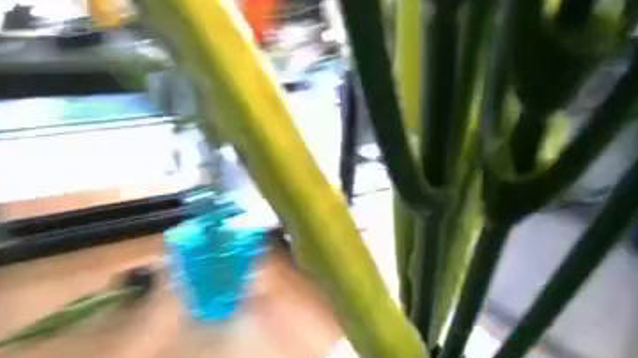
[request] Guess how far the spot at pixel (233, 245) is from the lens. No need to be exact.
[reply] 22 in.
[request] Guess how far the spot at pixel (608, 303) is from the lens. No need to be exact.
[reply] 95 in.
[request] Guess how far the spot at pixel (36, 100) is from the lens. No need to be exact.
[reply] 39 in.
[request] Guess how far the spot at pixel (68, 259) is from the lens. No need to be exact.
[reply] 27 in.
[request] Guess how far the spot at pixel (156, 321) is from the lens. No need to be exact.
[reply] 23 in.
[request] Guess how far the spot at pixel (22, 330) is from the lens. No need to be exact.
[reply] 22 in.
